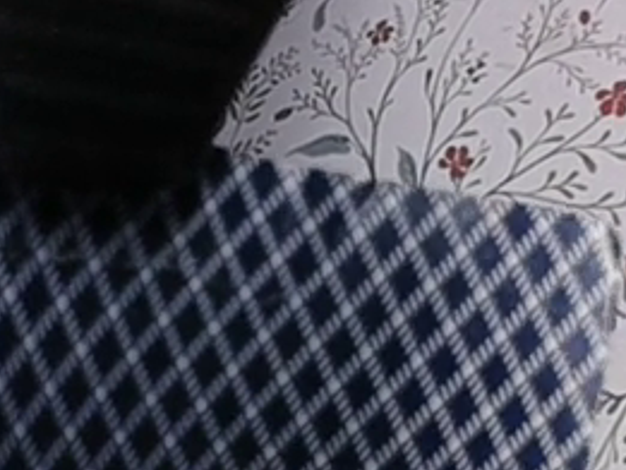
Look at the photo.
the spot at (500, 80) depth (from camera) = 352 mm
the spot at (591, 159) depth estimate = 317 mm
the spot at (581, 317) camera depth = 59 mm
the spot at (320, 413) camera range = 55 mm
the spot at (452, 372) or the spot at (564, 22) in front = the spot at (452, 372)
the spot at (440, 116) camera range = 356 mm
